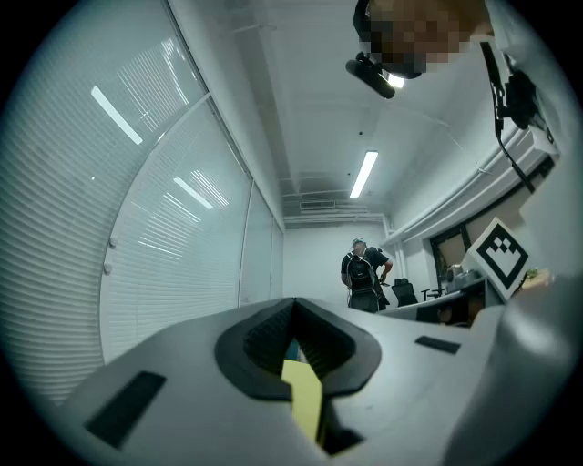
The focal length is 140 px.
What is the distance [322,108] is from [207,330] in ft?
8.467

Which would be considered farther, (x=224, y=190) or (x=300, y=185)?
(x=300, y=185)

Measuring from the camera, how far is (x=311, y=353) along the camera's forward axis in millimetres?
79

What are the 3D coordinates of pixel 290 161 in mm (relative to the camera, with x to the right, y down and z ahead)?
(-34, -1418, 2581)

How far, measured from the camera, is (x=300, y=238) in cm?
352.8

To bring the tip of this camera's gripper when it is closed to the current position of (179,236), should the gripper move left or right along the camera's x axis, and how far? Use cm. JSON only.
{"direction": "left", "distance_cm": 61.2}

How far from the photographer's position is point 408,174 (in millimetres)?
2395

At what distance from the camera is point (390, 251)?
122.98 inches

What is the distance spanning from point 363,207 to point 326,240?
1.426 m

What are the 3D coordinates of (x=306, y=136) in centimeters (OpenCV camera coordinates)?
(25.8, -167.0, 212.3)

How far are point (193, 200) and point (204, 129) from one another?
59.7cm

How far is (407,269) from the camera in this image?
2729 mm

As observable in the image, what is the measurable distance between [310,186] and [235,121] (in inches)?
89.45

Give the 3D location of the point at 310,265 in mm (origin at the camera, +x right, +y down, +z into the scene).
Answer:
(434, 791, 3181)

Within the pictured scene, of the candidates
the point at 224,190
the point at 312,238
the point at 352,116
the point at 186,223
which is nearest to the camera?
the point at 186,223

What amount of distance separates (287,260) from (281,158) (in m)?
2.268

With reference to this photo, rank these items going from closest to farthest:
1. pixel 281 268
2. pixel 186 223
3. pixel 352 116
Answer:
pixel 186 223 → pixel 352 116 → pixel 281 268

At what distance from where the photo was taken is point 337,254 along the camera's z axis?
327.1 cm

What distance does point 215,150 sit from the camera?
0.981 meters

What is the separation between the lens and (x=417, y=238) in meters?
2.472

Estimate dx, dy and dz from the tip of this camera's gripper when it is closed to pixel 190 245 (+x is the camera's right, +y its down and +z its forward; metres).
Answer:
(-0.600, 0.025, 0.590)

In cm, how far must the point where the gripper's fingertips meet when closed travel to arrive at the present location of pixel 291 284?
307.8

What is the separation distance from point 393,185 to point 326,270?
2.720 m

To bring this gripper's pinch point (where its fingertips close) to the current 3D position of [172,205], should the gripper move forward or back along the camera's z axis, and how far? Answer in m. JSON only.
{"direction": "forward", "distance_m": 0.472}

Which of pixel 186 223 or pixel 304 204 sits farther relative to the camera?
pixel 304 204

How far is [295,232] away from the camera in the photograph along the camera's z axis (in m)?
3.613
